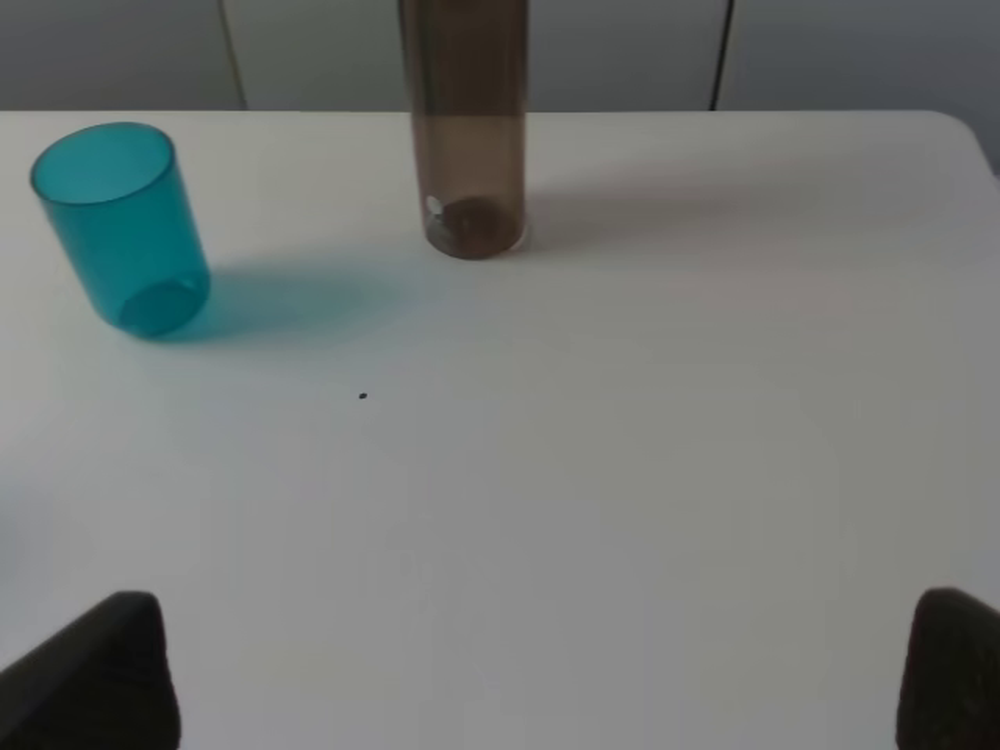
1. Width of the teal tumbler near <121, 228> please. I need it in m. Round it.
0.07 metres
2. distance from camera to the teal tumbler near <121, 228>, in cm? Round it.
48 centimetres
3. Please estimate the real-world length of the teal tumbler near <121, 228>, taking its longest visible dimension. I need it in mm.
116 millimetres
